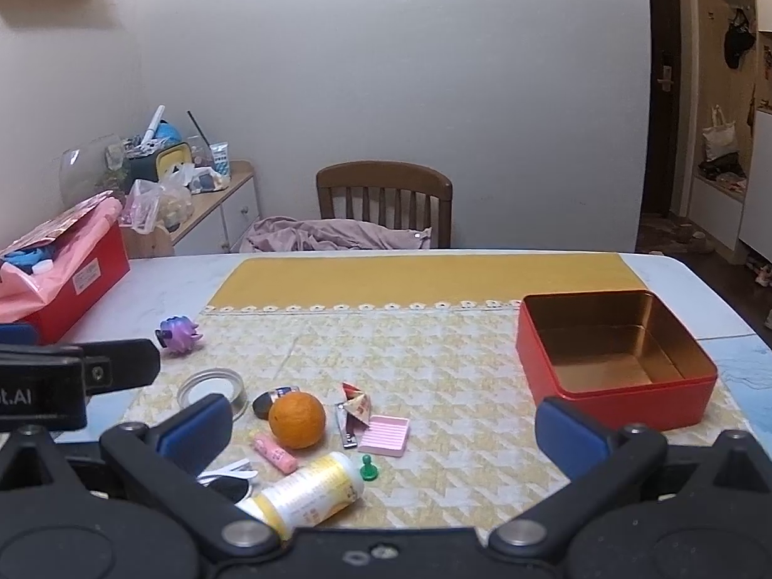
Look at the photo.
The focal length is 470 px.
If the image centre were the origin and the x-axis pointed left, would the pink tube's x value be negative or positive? positive
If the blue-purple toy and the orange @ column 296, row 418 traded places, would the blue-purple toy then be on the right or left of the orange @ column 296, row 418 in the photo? right
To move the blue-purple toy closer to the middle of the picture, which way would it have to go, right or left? right
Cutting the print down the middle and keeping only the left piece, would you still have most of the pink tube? yes
